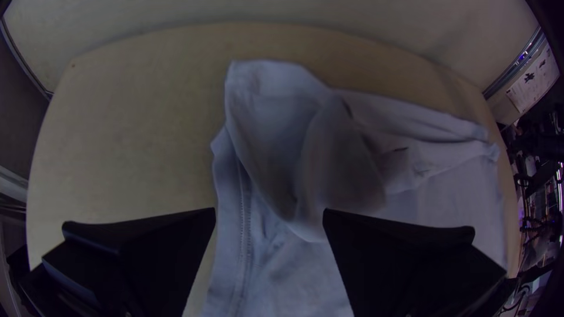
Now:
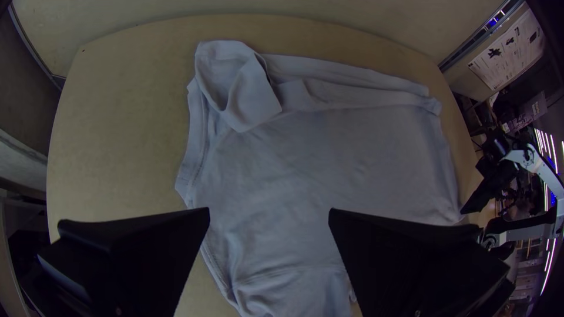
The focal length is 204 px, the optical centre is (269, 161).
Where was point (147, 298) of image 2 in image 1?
on the gripper
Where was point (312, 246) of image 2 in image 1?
out of view
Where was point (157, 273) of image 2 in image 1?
on the gripper
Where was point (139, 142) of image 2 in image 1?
hidden
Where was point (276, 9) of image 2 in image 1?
[333, 23]
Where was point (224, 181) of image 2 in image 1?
[279, 313]
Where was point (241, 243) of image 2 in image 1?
out of view
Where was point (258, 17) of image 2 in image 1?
[312, 31]
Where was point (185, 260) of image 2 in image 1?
on the gripper
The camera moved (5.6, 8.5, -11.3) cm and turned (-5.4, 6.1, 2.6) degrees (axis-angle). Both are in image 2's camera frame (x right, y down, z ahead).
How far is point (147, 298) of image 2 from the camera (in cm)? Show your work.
In image 1: it moves with the camera, so can't triangulate
Depth ≈ 4.7 cm
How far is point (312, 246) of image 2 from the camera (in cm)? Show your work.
In image 1: out of view, so can't triangulate
Depth ≈ 25.6 cm
